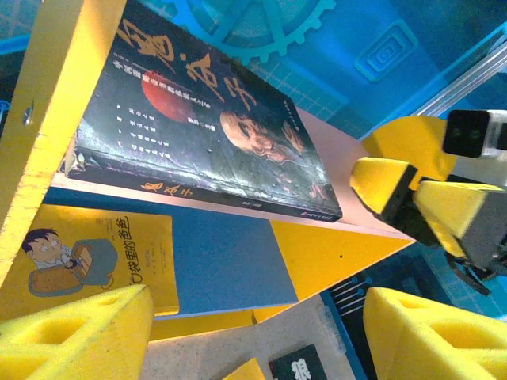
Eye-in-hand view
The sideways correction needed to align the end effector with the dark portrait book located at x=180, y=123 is 1.9in to the left.
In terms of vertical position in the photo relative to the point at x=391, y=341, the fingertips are further up.
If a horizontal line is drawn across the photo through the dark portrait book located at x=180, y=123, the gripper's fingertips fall below it.
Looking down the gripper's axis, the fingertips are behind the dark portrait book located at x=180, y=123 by 4.5in.
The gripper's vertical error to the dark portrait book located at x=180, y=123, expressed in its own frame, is 1.0in up.
